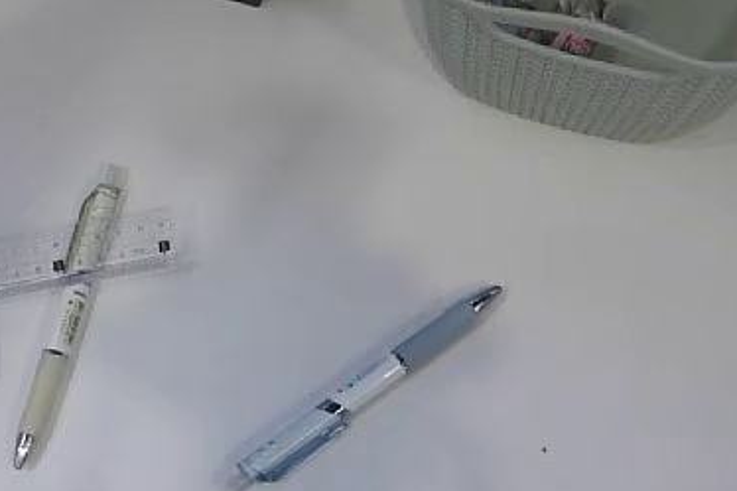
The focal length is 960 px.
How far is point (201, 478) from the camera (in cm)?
42.5
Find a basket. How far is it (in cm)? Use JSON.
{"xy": [716, 6], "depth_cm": 44.2}
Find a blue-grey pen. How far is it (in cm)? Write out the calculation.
Pixel: (312, 430)
Endpoints: (236, 488), (501, 292)
Apparent span = √((501 - 236)² + (488 - 292)²) = 330 px
Physical span ≈ 14.3 cm
Depth = focal length · physical span / apparent span = 960 · 14.3 / 330 = 41.6 cm
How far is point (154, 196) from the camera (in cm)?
46.1
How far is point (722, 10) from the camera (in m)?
0.441
